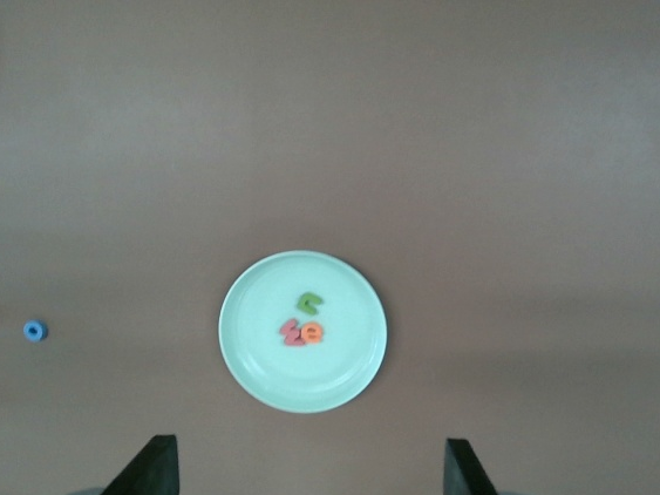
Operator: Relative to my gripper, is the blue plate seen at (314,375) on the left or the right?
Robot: Left.
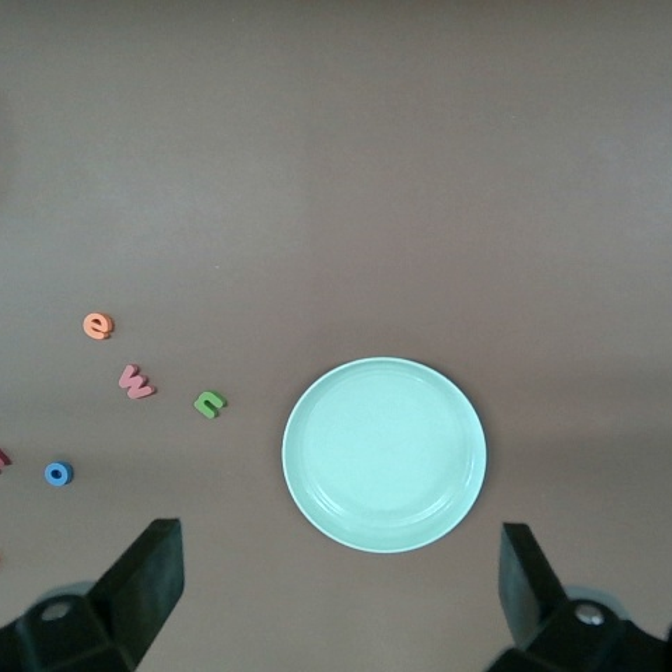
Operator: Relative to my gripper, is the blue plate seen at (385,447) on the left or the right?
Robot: Right.
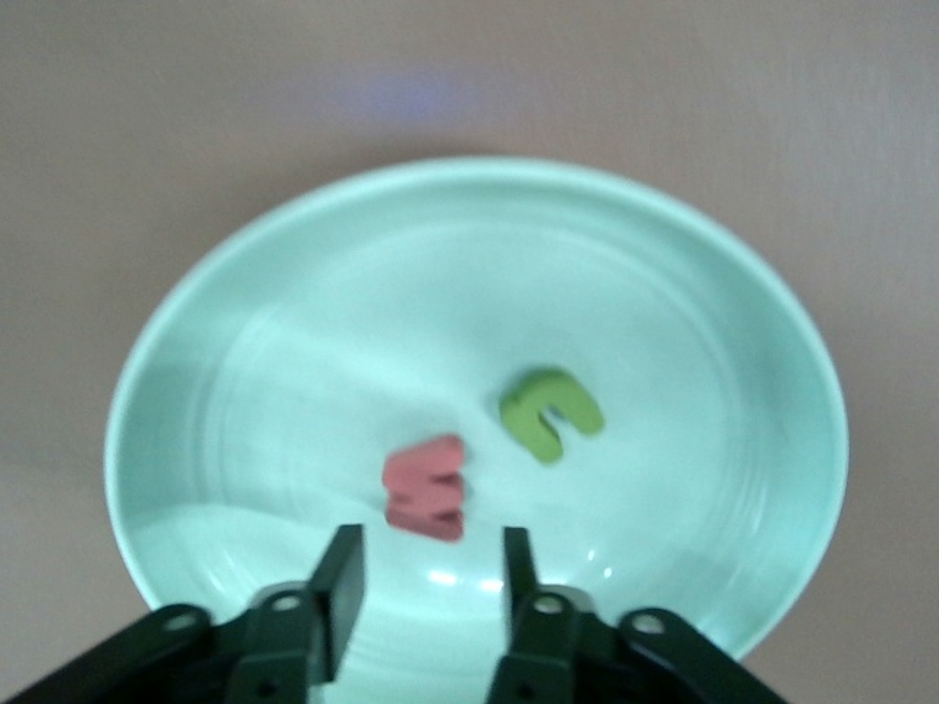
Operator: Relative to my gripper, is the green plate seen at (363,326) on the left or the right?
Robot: Left.
